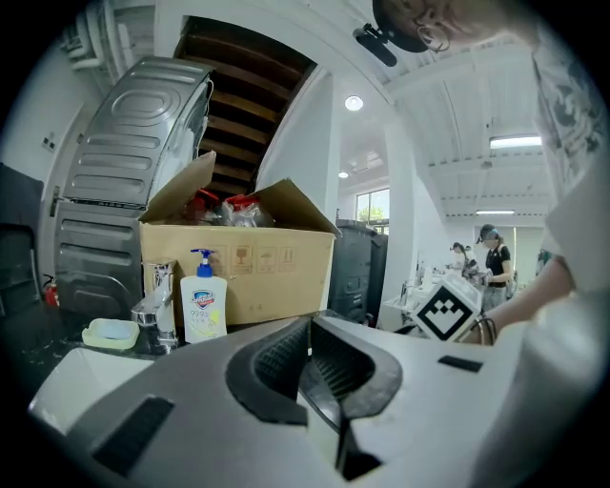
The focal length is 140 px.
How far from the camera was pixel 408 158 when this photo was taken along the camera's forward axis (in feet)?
3.617

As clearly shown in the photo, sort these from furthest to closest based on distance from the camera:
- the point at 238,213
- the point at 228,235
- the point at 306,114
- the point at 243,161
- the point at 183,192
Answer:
1. the point at 243,161
2. the point at 306,114
3. the point at 238,213
4. the point at 183,192
5. the point at 228,235

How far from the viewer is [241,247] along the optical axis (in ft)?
1.031

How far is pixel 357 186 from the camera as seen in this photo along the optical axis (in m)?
5.541

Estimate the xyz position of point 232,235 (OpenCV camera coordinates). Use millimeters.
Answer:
(-166, -18, 300)

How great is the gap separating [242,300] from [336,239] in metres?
0.836

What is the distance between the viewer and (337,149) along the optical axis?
825 mm

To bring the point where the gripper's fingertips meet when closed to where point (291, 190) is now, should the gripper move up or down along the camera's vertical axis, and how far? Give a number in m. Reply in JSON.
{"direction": "up", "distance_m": 0.199}

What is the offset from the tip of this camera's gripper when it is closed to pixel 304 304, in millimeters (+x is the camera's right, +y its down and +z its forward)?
(-15, 146, 340)

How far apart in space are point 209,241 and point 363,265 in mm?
1150

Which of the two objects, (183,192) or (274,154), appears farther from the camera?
(274,154)

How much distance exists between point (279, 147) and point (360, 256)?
1556 millimetres

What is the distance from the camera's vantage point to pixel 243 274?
0.324 m

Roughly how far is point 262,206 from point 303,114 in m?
1.261

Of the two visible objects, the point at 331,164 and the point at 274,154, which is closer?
the point at 331,164

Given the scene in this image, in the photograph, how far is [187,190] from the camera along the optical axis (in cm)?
37.1

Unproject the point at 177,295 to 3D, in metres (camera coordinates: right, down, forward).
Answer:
(-0.286, 0.116, 0.246)

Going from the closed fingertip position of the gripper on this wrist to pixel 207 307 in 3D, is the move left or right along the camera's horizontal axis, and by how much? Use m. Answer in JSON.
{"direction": "left", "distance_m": 0.196}

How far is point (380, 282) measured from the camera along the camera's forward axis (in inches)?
55.25

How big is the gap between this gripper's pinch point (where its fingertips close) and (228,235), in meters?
0.270

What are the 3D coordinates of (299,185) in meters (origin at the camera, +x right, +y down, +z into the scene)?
(-0.050, -0.435, 1.019)

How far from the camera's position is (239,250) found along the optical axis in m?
0.312

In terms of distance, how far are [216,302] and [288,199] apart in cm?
34.2

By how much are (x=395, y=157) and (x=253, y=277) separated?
1.680 meters

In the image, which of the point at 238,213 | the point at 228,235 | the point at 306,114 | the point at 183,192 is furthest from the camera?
the point at 306,114

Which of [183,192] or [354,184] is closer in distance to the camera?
[183,192]

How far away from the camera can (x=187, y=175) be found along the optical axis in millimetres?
271
